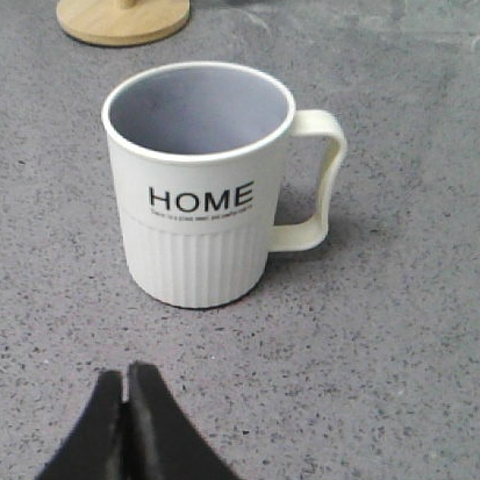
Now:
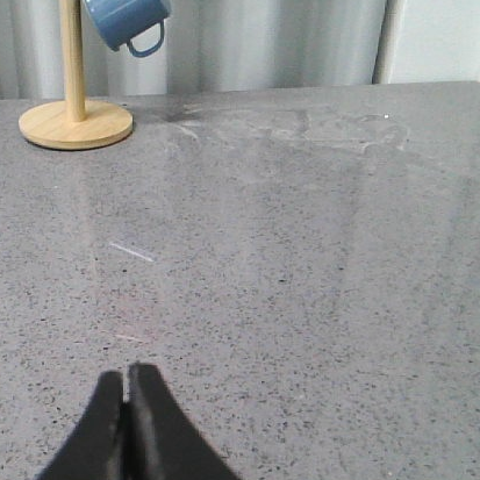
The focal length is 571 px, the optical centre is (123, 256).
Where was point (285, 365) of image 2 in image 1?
[379, 348]
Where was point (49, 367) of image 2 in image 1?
[100, 341]
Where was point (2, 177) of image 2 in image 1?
[40, 84]
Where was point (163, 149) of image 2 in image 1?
[226, 44]
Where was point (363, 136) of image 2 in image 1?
[472, 26]
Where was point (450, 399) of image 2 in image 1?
out of view
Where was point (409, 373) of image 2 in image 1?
out of view
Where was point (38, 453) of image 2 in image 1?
hidden
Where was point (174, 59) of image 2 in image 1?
out of view
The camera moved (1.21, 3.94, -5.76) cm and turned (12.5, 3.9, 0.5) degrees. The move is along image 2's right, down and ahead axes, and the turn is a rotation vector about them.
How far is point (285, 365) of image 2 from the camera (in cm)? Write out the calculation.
Same point in image 1: (379, 348)
Lens distortion: small
With the camera's turn undone = (379, 348) rotated by (-12.5, -3.9, -0.5) degrees = (349, 476)
Shift in y = 476 − 365 = 111 px
Pixels from centre = 476 − 256 = 220 px
Depth = (focal length × move down − pixels from centre × move ahead) / shift = (571 × 3.94 − 220 × (-5.76)) / 111 = (2249.74 − (-1267.2)) / 111 = 3516.94 / 111 = 31.7 cm
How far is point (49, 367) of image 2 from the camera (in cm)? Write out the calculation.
Same point in image 1: (100, 341)
Lens distortion: small
With the camera's turn undone = (100, 341) rotated by (-12.5, -3.9, -0.5) degrees = (60, 476)
Shift in y = 476 − 367 = 109 px
Pixels from centre = 476 − 256 = 220 px
Depth = (focal length × move down − pixels from centre × move ahead) / shift = (571 × 3.94 − 220 × (-5.76)) / 109 = (2249.74 − (-1267.2)) / 109 = 3516.94 / 109 = 32.3 cm
